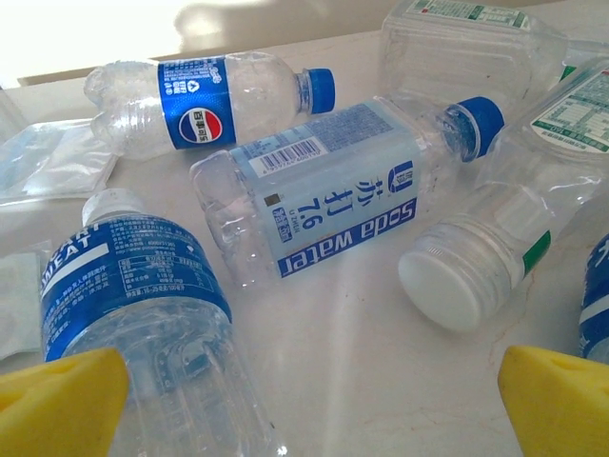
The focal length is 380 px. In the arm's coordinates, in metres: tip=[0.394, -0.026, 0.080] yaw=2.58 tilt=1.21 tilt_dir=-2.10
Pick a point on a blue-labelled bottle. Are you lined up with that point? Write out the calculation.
Blue-labelled bottle: at (288, 199)
Where the gripper would land if lowered straight down: (326, 437)
Error right in the image ≈ -0.009 m
Error up in the image ≈ 0.075 m
Image right, in the arm's axes = (cos(yaw), sin(yaw)) = (cos(2.58), sin(2.58)) = (-0.846, 0.533)
Image up, in the arm's axes = (-sin(yaw), cos(yaw)) = (-0.533, -0.846)
Move = error right × image right + error up × image up = -0.009 × (-0.846, 0.533) + 0.075 × (-0.533, -0.846) = (-0.032, -0.068) m
Target = tip + move = (0.394, -0.026) + (-0.032, -0.068) = (0.362, -0.094) m
Distance to move = √((-0.032)² + (-0.068)²) = 0.075 m
Lined up (within 0.02 m)? 0.075 ≥ 0.02, so no
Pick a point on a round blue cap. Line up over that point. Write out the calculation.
Round blue cap: at (477, 116)
Where the gripper would land if lowered straight down: (326, 437)
Error right in the image ≈ 0.088 m
Error up in the image ≈ 0.137 m
Image right, in the arm's axes = (cos(yaw), sin(yaw)) = (cos(2.58), sin(2.58)) = (-0.846, 0.533)
Image up, in the arm's axes = (-sin(yaw), cos(yaw)) = (-0.533, -0.846)
Move = error right × image right + error up × image up = 0.088 × (-0.846, 0.533) + 0.137 × (-0.533, -0.846) = (-0.147, -0.069) m
Target = tip + move = (0.394, -0.026) + (-0.147, -0.069) = (0.247, -0.095) m
Distance to move = √((-0.147)² + (-0.069)²) = 0.162 m
Lined up already (within 0.02 m)? 0.162 ≥ 0.02, so no
